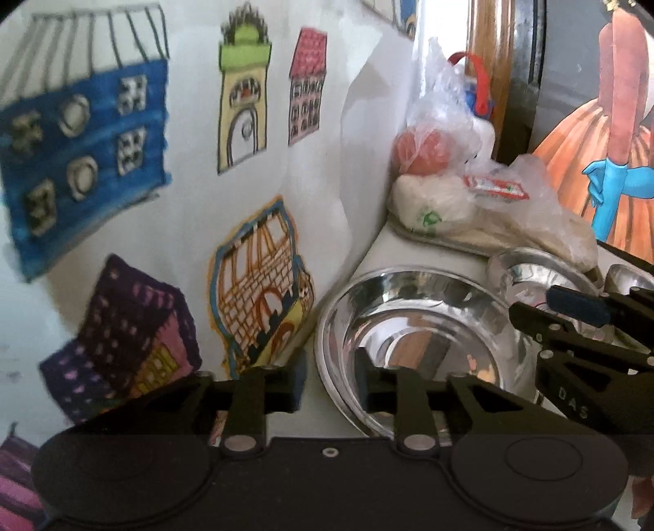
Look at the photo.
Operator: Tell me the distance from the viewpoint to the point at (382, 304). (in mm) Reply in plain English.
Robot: The distance from the camera to the point at (382, 304) is 228 millimeters.
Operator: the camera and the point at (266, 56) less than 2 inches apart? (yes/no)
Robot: no
